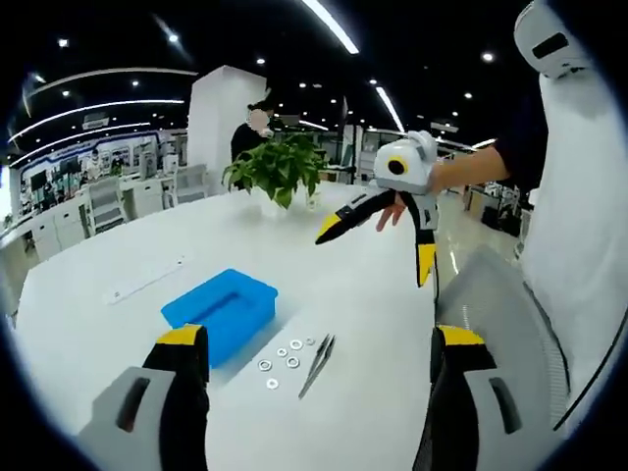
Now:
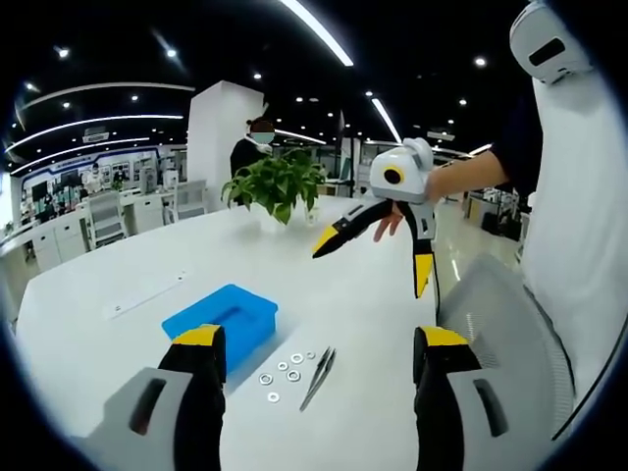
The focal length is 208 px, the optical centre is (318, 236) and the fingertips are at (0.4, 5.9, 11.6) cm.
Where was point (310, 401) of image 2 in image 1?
[309, 388]
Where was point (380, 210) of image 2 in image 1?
[383, 200]
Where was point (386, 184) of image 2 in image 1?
[389, 175]
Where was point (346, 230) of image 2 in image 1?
[349, 218]
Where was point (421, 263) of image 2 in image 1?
[424, 253]
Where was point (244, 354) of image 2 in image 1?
[244, 340]
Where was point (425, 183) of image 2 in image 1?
[428, 175]
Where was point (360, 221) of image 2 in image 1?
[363, 209]
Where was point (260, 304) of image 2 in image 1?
[260, 289]
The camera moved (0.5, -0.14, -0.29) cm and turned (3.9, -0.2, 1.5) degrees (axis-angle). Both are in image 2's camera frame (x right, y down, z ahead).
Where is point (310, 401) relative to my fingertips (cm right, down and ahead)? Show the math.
Match in image 1: (309, 388)
Lens distortion: too large to triangulate
Depth by eye ≈ 20.0 cm
Right of the camera ≈ -1.0 cm
Down from the camera ≈ 20.9 cm
Offset = (right, down, depth) − fingertips = (-1.0, 20.9, 20.0) − (0.4, 5.9, 11.6) = (-1.4, 15.0, 8.4) cm
Would closing now pinch that exact spot? no
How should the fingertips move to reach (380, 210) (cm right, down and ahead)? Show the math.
Match in image 1: (383, 200)
Lens distortion: small
With the camera's turn undone = (383, 200) rotated by (-3.9, 0.2, -1.5) degrees = (382, 213)
Shift in y = 213 − 210 = 3 px, too small to triangulate
Depth by eye ≈ 27.7 cm
Right of the camera ≈ 8.5 cm
Down from the camera ≈ -3.6 cm
Offset = (right, down, depth) − fingertips = (8.5, -3.6, 27.7) − (0.4, 5.9, 11.6) = (8.1, -9.5, 16.1) cm
Would closing now pinch that exact spot? no
